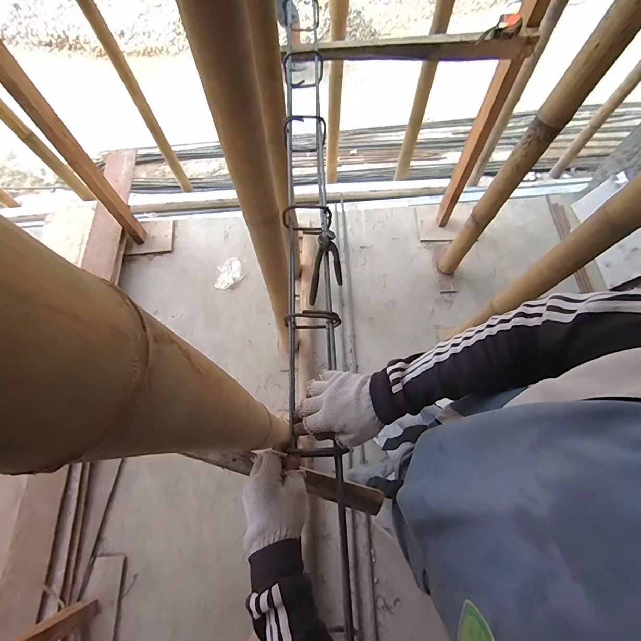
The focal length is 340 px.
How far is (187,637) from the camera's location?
135.3 cm

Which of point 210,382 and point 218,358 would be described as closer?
point 210,382

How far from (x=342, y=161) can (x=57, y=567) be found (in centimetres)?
295.4

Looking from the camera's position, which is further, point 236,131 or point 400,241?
point 400,241

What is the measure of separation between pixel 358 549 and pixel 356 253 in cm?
140.0

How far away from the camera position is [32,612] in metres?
1.475

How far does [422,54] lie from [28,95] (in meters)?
1.275

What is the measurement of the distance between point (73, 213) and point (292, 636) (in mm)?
2227

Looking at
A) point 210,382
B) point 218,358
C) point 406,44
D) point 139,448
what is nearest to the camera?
point 139,448

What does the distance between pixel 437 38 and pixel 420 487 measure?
1.190 metres

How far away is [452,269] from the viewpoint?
5.715ft

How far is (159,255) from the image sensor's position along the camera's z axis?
1.895m

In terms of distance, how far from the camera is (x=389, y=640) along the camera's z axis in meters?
1.270

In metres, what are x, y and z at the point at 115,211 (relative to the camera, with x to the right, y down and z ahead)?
(-0.999, -0.532, 1.634)

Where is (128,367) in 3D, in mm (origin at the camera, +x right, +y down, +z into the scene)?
(-73, 18, 127)

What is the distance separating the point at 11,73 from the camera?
1.032 m

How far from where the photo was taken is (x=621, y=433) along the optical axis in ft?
0.595

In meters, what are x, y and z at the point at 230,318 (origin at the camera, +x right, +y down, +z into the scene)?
(-0.470, -0.012, 1.743)

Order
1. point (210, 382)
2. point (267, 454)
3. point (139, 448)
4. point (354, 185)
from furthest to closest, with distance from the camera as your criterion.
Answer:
point (354, 185), point (267, 454), point (210, 382), point (139, 448)

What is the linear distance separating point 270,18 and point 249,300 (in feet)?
4.070

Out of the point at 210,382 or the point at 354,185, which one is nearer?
the point at 210,382

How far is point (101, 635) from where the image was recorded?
1370 mm

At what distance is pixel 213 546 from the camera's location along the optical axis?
1.457 meters
